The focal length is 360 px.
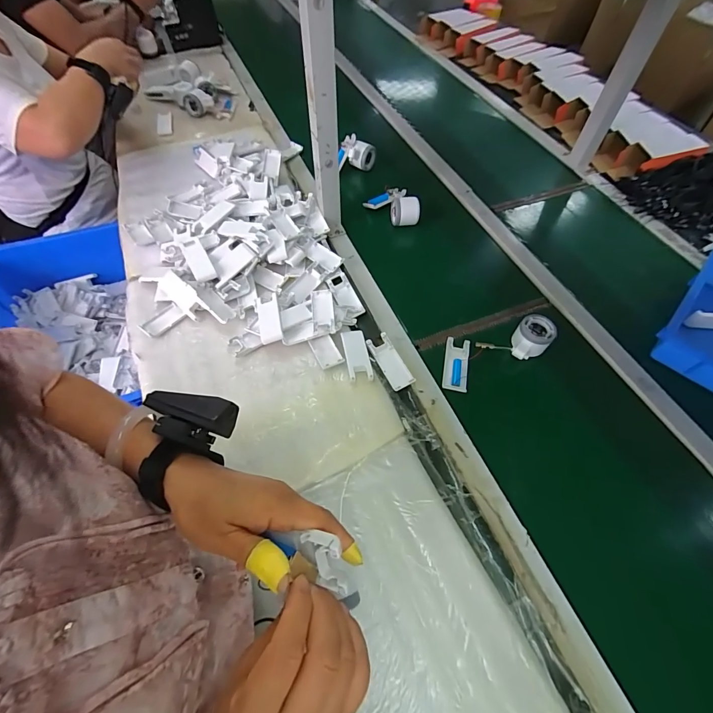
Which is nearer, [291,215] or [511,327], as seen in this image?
[511,327]

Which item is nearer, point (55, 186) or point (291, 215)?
point (291, 215)

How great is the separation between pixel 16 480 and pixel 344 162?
909 millimetres

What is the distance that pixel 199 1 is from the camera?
1.208 meters

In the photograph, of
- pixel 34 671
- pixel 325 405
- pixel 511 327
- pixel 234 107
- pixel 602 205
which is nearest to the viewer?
pixel 34 671

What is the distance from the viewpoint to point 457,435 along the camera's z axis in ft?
1.829

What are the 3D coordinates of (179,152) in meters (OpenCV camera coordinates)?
(-0.465, -0.534, 0.958)

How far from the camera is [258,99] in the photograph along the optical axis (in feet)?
3.668

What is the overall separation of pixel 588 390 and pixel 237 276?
25.50 inches

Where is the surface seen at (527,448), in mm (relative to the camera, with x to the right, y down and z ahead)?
(273, 147, 578)

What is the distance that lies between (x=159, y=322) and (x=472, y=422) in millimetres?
569

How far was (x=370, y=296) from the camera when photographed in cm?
71.3

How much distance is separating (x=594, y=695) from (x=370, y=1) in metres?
2.253

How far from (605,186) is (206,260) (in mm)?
964

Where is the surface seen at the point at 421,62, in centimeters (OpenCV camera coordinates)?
(25.4, -115.3, 143.0)

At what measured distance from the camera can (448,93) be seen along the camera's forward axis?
1.264 m

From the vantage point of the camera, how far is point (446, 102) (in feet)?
4.193

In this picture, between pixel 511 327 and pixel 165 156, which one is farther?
pixel 165 156

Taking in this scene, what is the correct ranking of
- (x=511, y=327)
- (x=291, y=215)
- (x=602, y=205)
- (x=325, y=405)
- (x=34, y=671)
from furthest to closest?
(x=602, y=205) → (x=291, y=215) → (x=511, y=327) → (x=325, y=405) → (x=34, y=671)

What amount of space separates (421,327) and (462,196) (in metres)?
0.354

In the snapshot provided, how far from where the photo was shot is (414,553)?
46.8cm

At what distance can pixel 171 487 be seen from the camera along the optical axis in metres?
0.269

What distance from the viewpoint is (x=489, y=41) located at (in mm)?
1282
